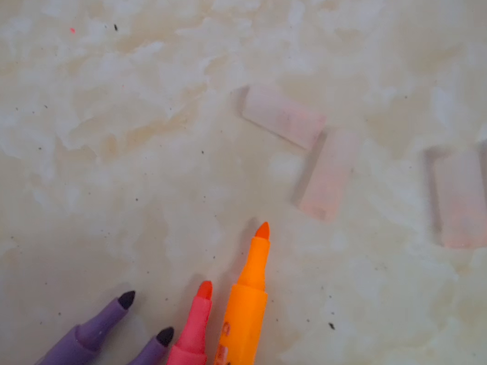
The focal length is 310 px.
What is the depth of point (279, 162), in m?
0.14
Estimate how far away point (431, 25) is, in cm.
15.2
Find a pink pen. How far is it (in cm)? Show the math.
Location: (186, 362)
Edges: (172, 347), (206, 357)
Span in pixels = sqrt((206 - 172)**2 + (357 - 347)**2) = 35 px
Physical span ~ 1.4 cm
Distance from the camera = focal length * physical span / span in pixels = 310 * 1.4 / 35 = 12.4 cm
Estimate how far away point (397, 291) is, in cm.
12.8
